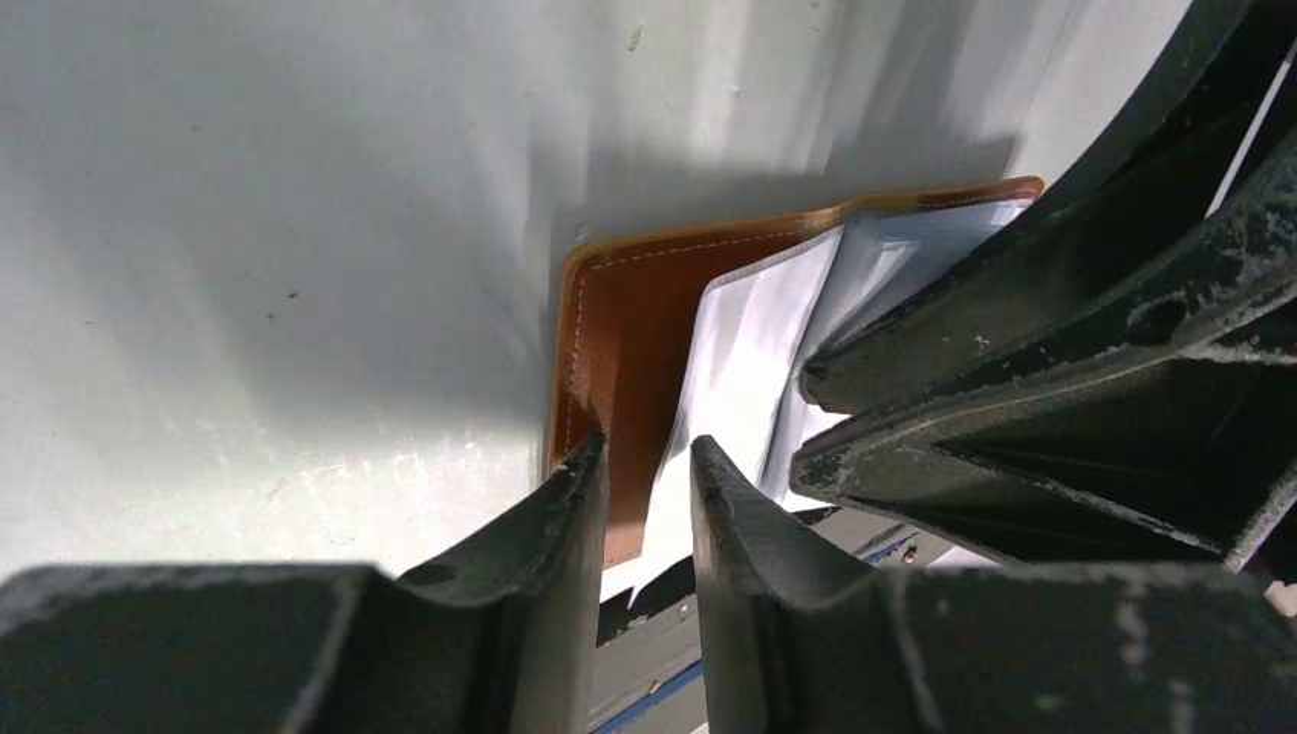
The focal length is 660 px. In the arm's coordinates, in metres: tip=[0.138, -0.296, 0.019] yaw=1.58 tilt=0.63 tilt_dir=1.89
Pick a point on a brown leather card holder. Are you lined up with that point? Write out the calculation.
Brown leather card holder: pixel (637, 279)
Where the gripper would land, going straight down: (622, 427)
Offset right in the image ≈ 0.005 m
Offset up in the image ≈ 0.038 m
Image right, in the arm's axes = (cos(yaw), sin(yaw)) = (cos(1.58), sin(1.58)) = (-0.009, 1.000)
Image up, in the arm's axes = (-sin(yaw), cos(yaw)) = (-1.000, -0.009)
Move = offset right * image right + offset up * image up = 0.005 * (-0.009, 1.000) + 0.038 * (-1.000, -0.009) = (-0.038, 0.005) m
Target = tip + move = (0.138, -0.296) + (-0.038, 0.005) = (0.100, -0.291) m
Distance to move = sqrt((-0.038)^2 + 0.005^2) = 0.038 m
Lined up (within 0.02 m)? 0.038 >= 0.02, so no
